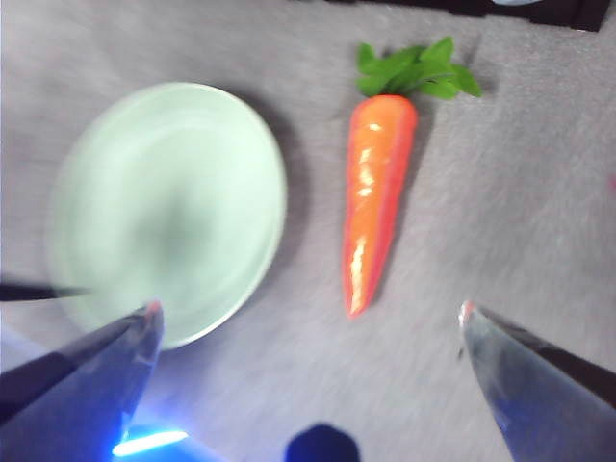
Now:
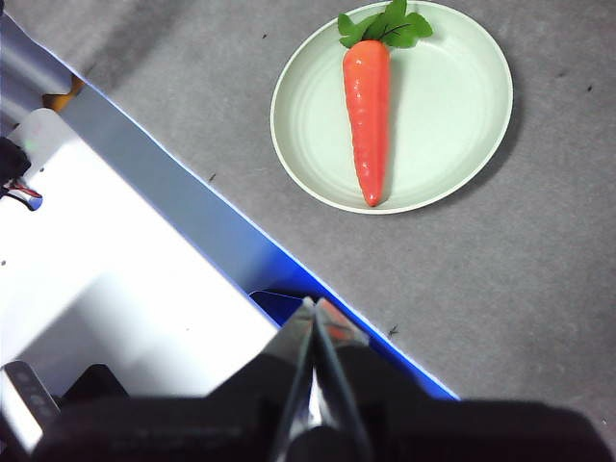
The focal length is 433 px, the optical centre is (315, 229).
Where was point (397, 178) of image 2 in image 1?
[205, 284]
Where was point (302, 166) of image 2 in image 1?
[106, 301]
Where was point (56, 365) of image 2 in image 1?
out of view
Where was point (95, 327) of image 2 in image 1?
out of view
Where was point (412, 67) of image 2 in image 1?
[188, 154]
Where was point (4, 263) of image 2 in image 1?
out of view
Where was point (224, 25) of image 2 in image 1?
out of view
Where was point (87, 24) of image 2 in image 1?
out of view
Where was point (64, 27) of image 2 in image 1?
out of view
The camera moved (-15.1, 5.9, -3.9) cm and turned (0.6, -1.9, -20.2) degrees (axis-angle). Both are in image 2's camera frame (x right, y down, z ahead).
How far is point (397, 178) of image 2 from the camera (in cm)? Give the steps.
In image 1: (205, 284)
Lens distortion: small
With the camera's turn undone = (205, 284) rotated by (-0.6, 1.9, 20.2) degrees = (207, 249)
Shift in x = 207 − 397 = -190 px
Pixels from centre = 207 − 315 = -108 px
Depth = (focal length × move right − pixels from centre × move ahead) / shift = (433 × (-15.1) − (-108) × (-3.9)) / (-190) = (-6538.3 − 421.2) / (-190) = -6959.5 / (-190) = 36.6 cm
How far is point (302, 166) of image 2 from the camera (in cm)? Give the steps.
In image 1: (106, 301)
Lens distortion: small
With the camera's turn undone = (106, 301) rotated by (-0.6, 1.9, 20.2) degrees = (110, 231)
Shift in x = 110 − 302 = -192 px
Pixels from centre = 110 − 315 = -205 px
Depth = (focal length × move right − pixels from centre × move ahead) / shift = (433 × (-15.1) − (-205) × (-3.9)) / (-192) = (-6538.3 − 799.5) / (-192) = -7337.8 / (-192) = 38.2 cm
